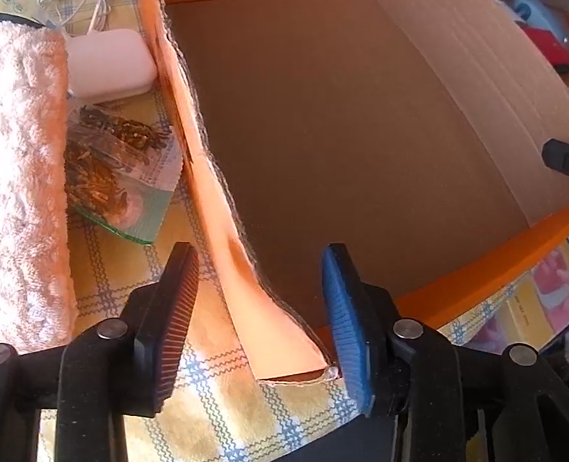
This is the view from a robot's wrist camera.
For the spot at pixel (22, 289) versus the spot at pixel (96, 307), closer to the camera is the spot at pixel (22, 289).
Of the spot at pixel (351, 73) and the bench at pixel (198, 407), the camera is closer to the bench at pixel (198, 407).
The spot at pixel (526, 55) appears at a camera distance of 23.3 cm.
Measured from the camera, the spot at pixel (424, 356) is 7.5 cm away.
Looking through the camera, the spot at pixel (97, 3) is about 24.1 cm away.
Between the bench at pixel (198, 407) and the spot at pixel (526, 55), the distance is 30.9 cm.
